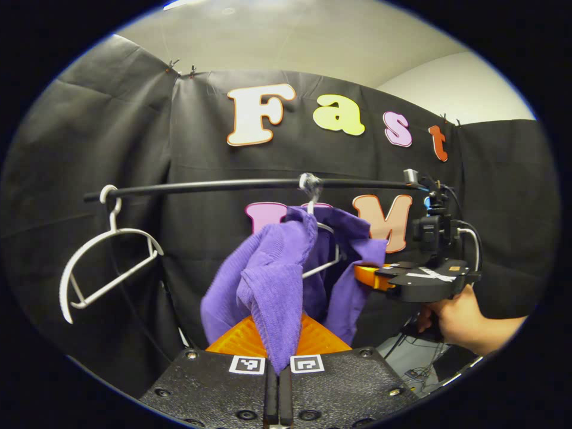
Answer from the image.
I'm checking: the black rail located at (230, 186) further than 5.4 inches from the camera? Write 1 for yes and 0 for no.
Answer: 1
How far away from the viewer does pixel (255, 344) sit? Roughly is fine.
Answer: Pixel (255, 344) appears at a camera distance of 3 inches.
What distance separates pixel (158, 141) from the camera? Roughly is fine.
Answer: Pixel (158, 141) has a depth from the camera of 20 inches.
